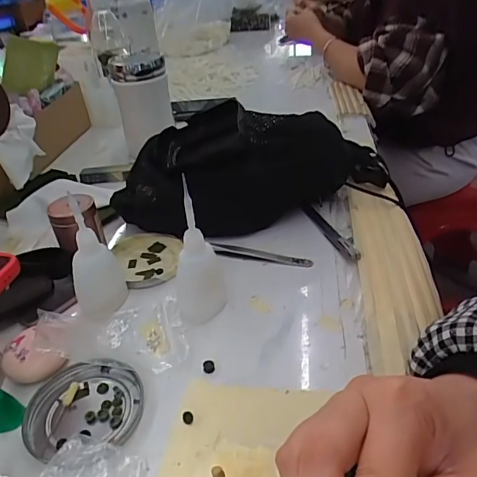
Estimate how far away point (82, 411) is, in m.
0.30
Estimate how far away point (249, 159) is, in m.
0.42
